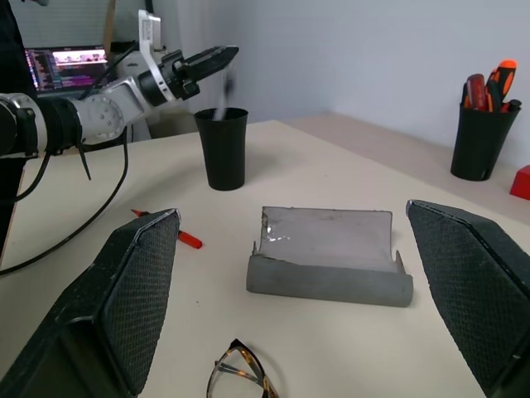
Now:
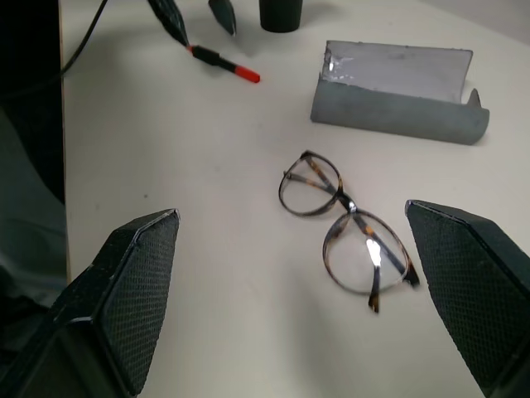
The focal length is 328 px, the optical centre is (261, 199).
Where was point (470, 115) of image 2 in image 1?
[395, 282]
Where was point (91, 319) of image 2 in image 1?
on the gripper
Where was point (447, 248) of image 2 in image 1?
on the gripper
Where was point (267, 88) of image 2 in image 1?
[209, 252]
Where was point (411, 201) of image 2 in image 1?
on the gripper
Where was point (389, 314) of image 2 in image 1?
out of view
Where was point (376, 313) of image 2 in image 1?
out of view
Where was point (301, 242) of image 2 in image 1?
out of view
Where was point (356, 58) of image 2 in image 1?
[290, 221]
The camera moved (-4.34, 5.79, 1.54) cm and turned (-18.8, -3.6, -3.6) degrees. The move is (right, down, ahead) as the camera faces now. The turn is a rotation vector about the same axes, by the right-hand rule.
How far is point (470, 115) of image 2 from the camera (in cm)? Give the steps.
In image 1: (395, 282)
Lens distortion: small
With the camera's turn undone = (395, 282) rotated by (18.8, 3.6, 3.6) degrees = (413, 182)
Disparity in y = 182 - 115 = 67 px
Pixels from centre = 182 - 199 = -17 px
Depth = (focal length * move down - pixels from centre * move ahead) / disparity = (328 * 5.79 - (-17) * 1.54) / 67 = (1899.12 - (-26.18)) / 67 = 1925.3 / 67 = 28.7 cm
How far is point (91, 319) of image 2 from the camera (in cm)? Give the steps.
In image 1: it moves with the camera, so can't triangulate
Depth ~ 5.4 cm
